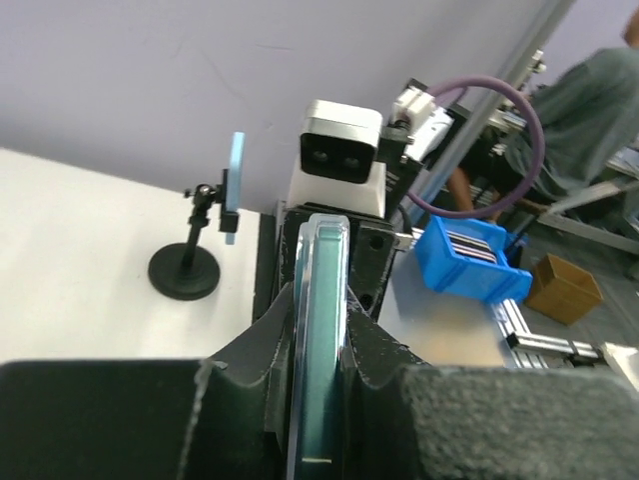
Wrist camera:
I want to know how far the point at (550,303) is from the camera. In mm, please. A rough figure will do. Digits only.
2567
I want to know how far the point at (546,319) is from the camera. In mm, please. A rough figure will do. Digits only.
2552
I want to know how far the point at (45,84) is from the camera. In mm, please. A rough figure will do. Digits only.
641
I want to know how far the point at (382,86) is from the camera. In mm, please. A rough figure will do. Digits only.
698
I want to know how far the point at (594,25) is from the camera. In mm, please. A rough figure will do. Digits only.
2160
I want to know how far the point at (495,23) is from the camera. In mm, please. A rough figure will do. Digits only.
636
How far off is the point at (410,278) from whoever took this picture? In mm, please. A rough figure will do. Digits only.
852
